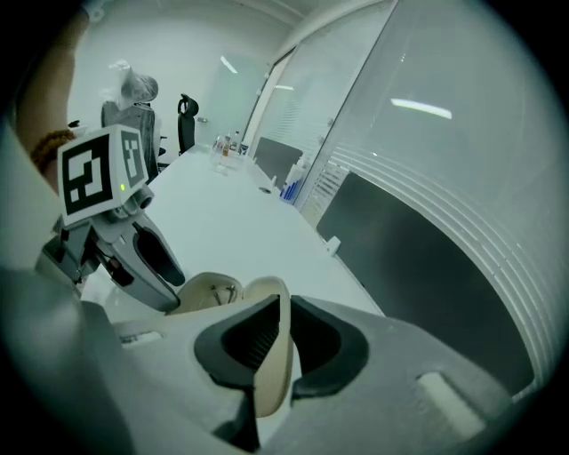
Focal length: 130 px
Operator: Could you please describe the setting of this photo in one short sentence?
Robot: It is an office-like room with glass partitions.
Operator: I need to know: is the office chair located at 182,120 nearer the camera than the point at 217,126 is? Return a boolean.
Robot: true
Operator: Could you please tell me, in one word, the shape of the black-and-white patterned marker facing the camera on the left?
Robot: Square
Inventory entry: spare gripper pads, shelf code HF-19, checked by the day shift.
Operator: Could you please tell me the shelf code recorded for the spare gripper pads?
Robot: HF-19
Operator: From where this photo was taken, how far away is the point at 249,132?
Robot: approx. 187.3 centimetres
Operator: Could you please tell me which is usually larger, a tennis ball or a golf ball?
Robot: A tennis ball
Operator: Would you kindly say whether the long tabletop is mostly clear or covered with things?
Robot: Mostly clear
